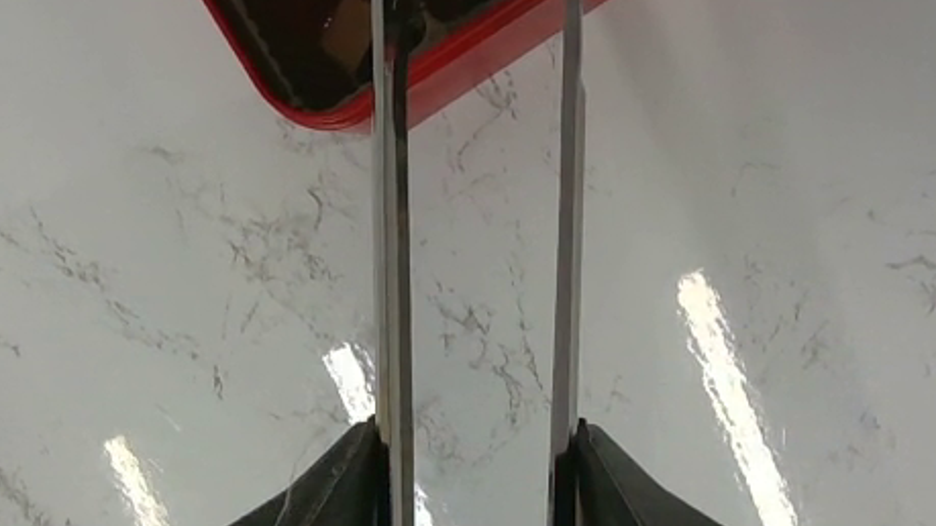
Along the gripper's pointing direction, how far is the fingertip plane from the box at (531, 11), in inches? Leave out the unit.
4.5
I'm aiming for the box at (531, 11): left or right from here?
right
